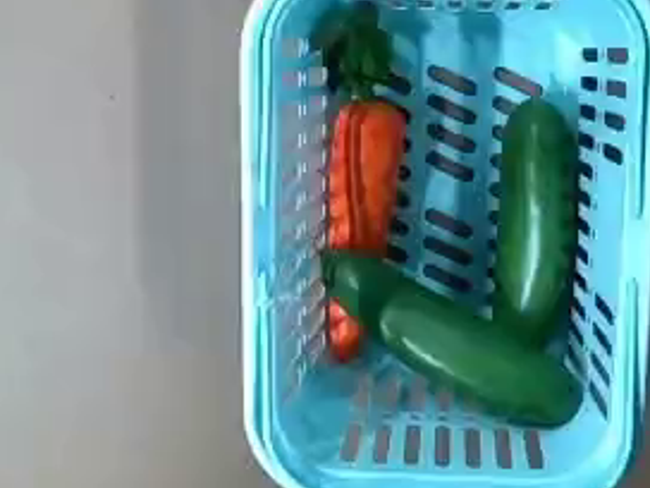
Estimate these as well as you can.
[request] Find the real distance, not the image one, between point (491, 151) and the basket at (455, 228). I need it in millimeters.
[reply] ~54mm
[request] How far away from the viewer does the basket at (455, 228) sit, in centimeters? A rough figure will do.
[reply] The basket at (455, 228) sits about 59cm away.
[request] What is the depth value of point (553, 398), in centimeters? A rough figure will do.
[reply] Looks like 51cm.
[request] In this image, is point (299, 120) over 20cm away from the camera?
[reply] yes
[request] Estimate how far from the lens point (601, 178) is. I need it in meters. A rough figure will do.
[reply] 0.49m, roughly.
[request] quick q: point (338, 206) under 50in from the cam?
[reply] yes
